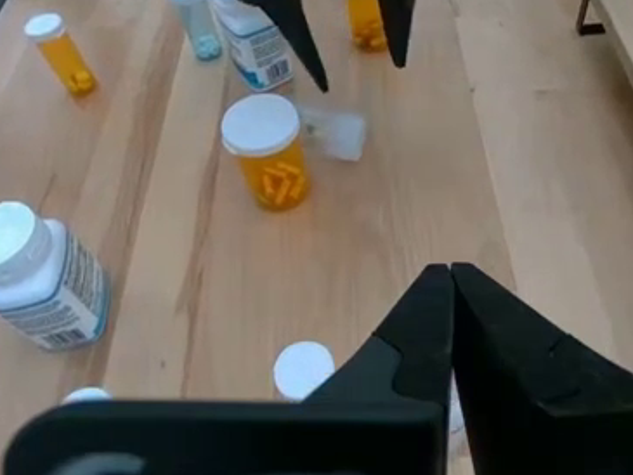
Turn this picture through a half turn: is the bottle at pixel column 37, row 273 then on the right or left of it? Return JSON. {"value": "right"}
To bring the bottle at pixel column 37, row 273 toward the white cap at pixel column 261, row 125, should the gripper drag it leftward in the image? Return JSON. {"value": "no"}
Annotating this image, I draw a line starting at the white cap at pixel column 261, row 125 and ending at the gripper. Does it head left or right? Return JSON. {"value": "right"}
